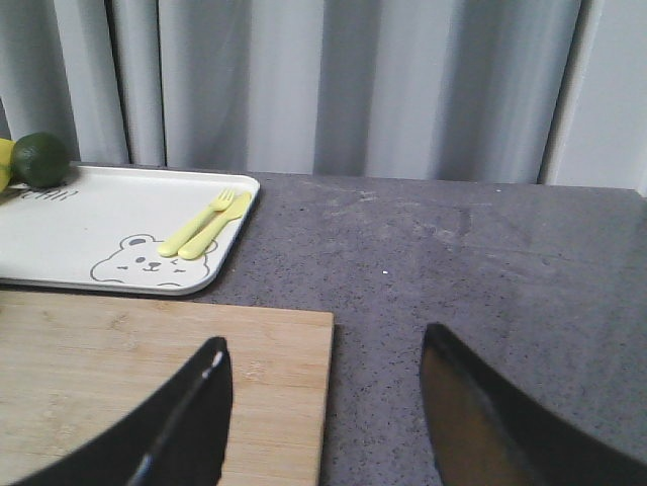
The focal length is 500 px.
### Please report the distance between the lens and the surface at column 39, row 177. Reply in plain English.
The camera is 24.9 inches from the surface at column 39, row 177.

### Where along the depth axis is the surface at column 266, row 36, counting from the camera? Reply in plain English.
Close to 27.1 inches.

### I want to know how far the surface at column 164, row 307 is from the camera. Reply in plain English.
16.5 inches.

